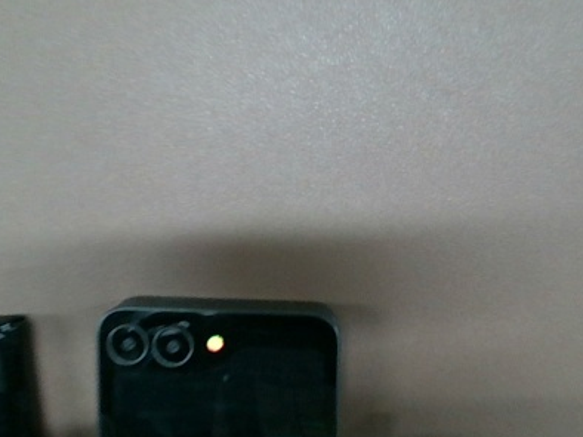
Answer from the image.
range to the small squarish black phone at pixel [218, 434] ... 16 cm
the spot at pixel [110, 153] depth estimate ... 17 cm
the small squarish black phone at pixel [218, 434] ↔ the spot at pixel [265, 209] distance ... 7 cm
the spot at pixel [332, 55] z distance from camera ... 17 cm
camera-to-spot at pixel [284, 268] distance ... 17 cm
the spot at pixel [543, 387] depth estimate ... 17 cm
